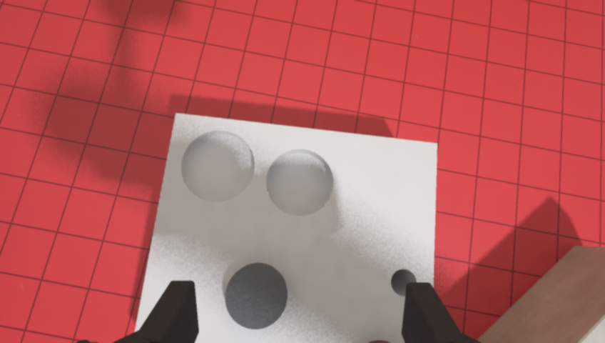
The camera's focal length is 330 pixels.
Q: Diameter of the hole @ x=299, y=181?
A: about 0.043 m
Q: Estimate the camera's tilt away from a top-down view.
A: about 11 deg
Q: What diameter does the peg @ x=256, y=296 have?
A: about 0.036 m
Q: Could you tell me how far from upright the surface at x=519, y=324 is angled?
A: about 0 deg
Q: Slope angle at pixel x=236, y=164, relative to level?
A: about 0 deg
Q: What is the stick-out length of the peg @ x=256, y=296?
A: about 0.008 m
